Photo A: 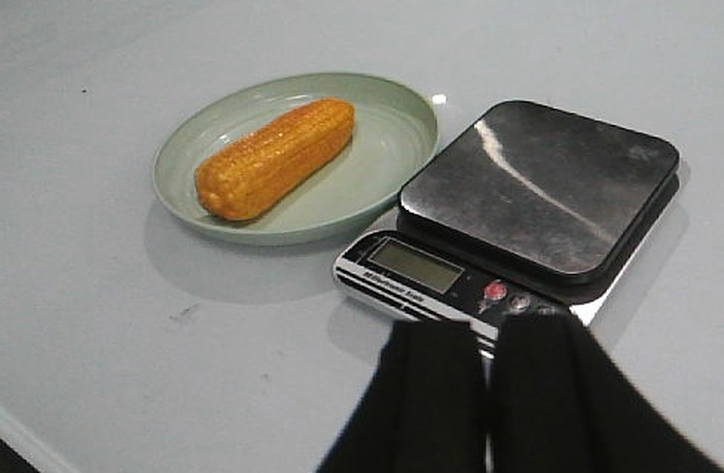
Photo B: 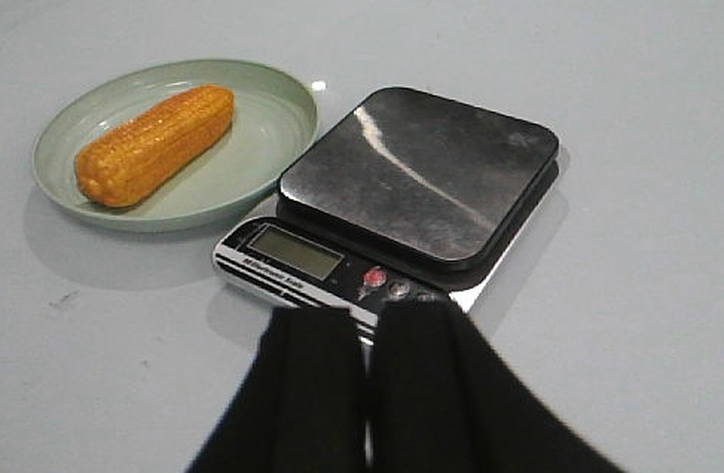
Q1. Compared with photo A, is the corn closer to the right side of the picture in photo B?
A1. No.

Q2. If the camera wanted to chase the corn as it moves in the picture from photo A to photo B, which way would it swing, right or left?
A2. Left.

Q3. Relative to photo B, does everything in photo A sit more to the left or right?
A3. Right.

